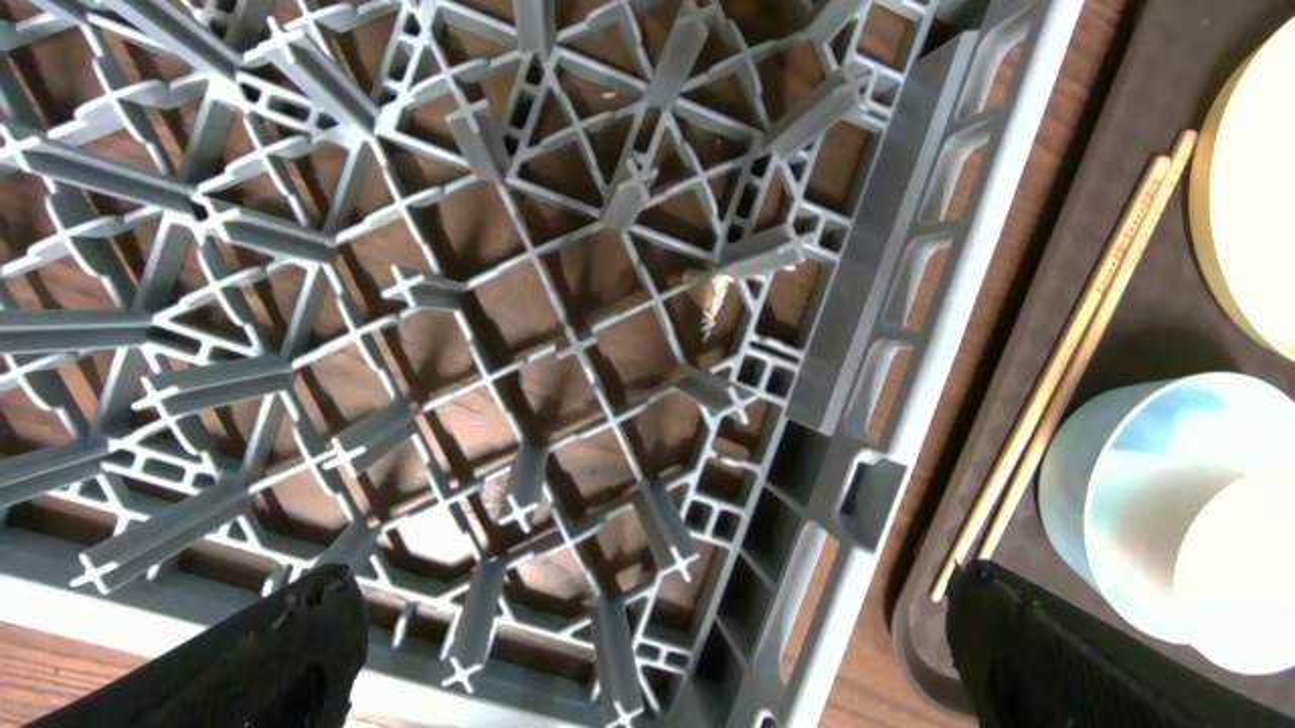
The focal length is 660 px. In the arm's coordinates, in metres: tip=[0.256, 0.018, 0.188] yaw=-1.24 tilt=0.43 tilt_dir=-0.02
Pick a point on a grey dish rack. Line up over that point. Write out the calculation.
Grey dish rack: pixel (425, 680)
Spot straight below the gripper: (580, 416)
Error right in the image ≈ -0.065 m
Error up in the image ≈ -0.106 m
Image right, in the arm's axes = (cos(yaw), sin(yaw)) = (cos(-1.24), sin(-1.24)) = (0.325, -0.946)
Image up, in the arm's axes = (-sin(yaw), cos(yaw)) = (0.946, 0.325)
Move = error right × image right + error up × image up = -0.065 × (0.325, -0.946) + (-0.106) × (0.946, 0.325) = (-0.121, 0.027) m
Goal = tip + move = (0.256, 0.018) + (-0.121, 0.027) = (0.135, 0.045) m
Distance to move = √((-0.121)² + 0.027²) = 0.124 m
Lined up to begin with (within 0.02 m)? 0.124 ≥ 0.02, so no
